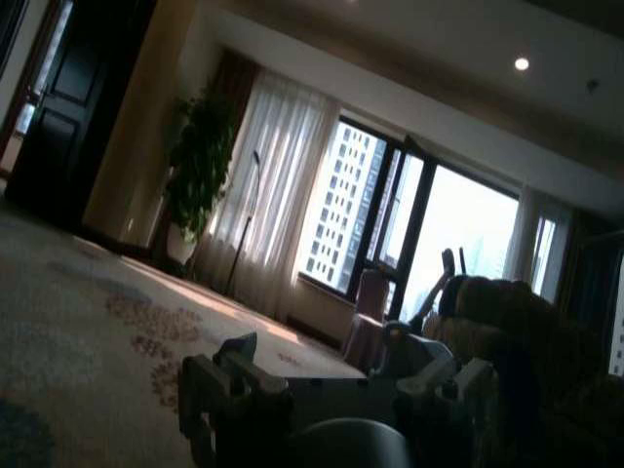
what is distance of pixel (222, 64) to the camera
Approx. 4100 millimeters
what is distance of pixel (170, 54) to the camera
Approx. 3249 millimeters
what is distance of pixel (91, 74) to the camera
Approx. 3145 millimeters
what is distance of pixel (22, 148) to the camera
Approx. 3073 millimeters
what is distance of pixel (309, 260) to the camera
Approx. 4162 millimeters
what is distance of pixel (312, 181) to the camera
Approx. 4050 millimeters
